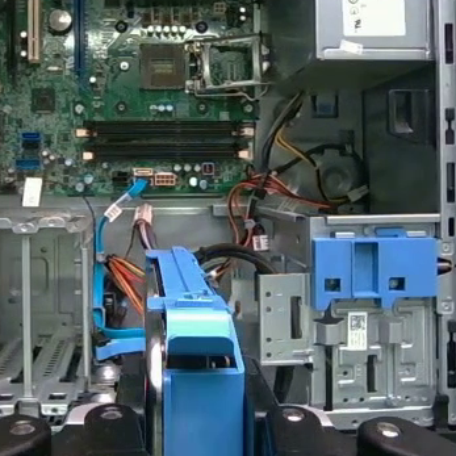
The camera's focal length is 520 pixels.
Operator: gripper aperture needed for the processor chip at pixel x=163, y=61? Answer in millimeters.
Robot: about 41 millimeters
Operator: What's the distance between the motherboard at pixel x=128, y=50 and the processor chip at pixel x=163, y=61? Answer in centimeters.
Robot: about 3.4 centimeters
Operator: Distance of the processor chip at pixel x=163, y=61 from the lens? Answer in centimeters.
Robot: about 48.3 centimeters
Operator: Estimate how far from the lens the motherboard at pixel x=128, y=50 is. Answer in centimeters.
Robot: about 48.3 centimeters
